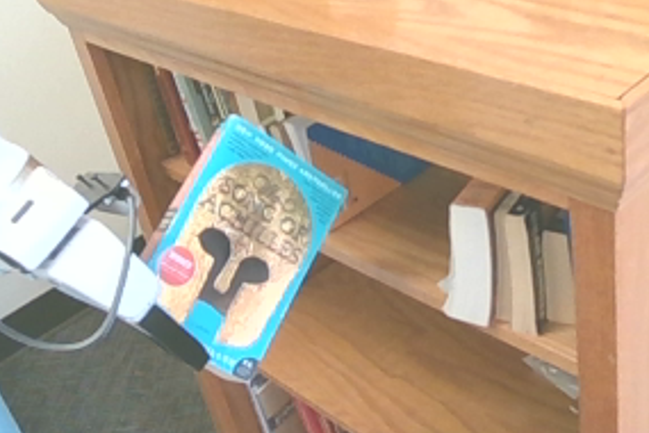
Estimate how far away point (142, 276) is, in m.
0.656
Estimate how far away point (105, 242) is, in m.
0.645
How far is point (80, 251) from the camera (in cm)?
63.8
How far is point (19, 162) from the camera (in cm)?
66.8
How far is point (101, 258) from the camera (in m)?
0.642
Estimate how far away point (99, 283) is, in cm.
64.0
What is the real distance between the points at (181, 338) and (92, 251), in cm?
14.9
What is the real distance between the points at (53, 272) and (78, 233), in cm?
3.2
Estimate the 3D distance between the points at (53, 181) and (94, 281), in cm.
8.6
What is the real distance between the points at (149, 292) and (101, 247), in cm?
4.9
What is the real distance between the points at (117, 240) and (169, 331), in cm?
13.2
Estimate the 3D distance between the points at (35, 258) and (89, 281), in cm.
4.0
